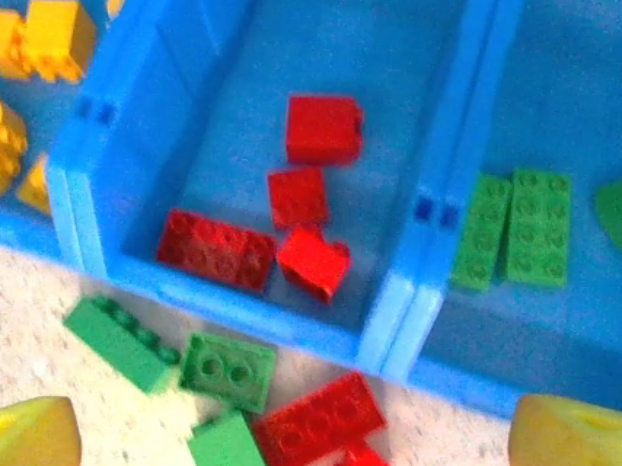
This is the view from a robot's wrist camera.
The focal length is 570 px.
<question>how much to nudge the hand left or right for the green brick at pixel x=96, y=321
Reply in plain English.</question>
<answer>Roughly 10.3 cm left for the green brick at pixel x=96, y=321.</answer>
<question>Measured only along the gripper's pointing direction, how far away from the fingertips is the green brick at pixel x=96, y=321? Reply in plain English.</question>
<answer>The green brick at pixel x=96, y=321 is 18.0 cm ahead.</answer>
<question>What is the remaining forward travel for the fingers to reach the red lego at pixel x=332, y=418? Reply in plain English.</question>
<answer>Approximately 14.9 cm.</answer>
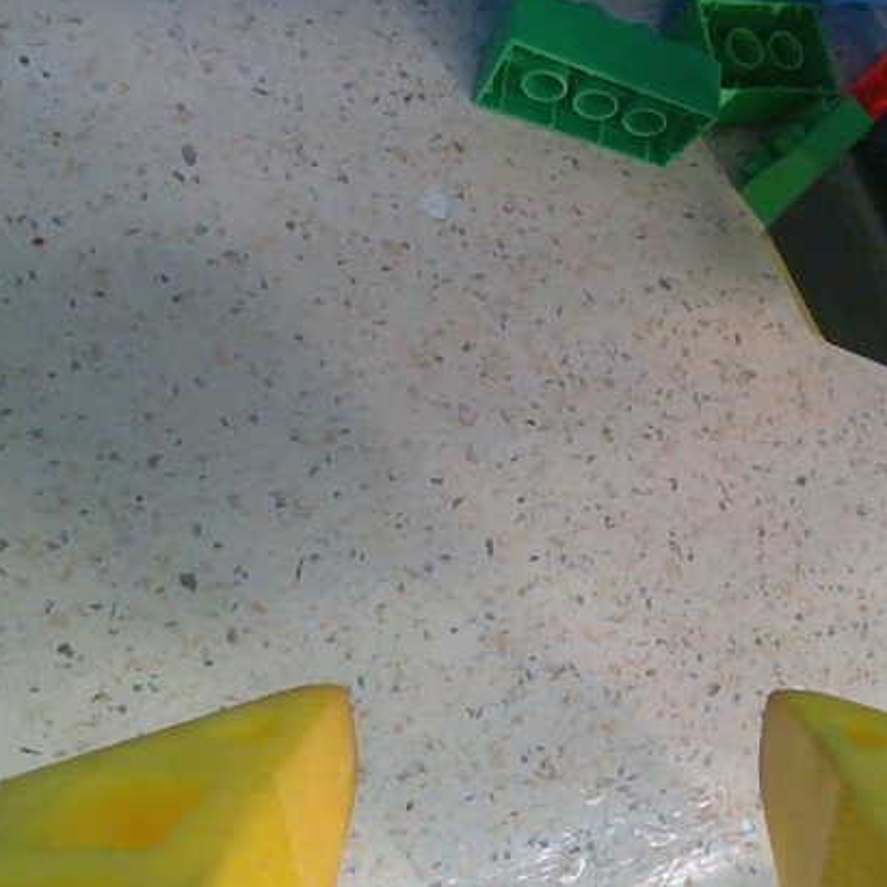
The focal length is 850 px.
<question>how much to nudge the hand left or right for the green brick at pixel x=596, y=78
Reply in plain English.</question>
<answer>Roughly 0.9 cm right for the green brick at pixel x=596, y=78.</answer>
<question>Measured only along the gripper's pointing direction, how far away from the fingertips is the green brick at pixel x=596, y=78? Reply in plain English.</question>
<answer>The green brick at pixel x=596, y=78 is 18.3 cm ahead.</answer>
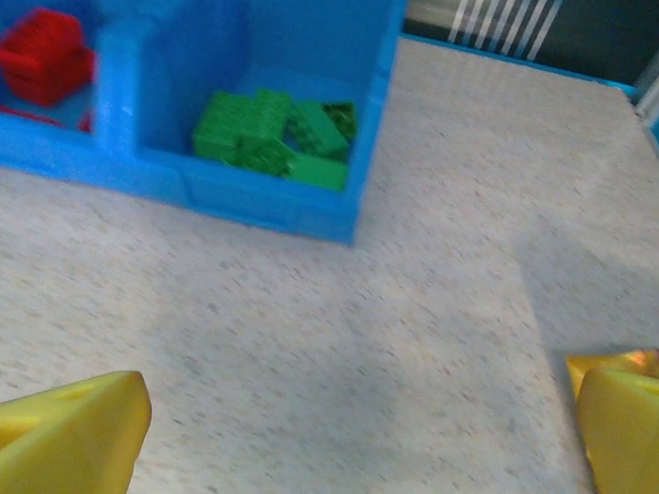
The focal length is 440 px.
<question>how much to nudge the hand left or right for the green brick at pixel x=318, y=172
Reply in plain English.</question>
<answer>Roughly 2.9 cm left for the green brick at pixel x=318, y=172.</answer>
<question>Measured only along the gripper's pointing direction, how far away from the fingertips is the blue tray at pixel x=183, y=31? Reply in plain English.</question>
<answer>The blue tray is 24.4 cm ahead.</answer>
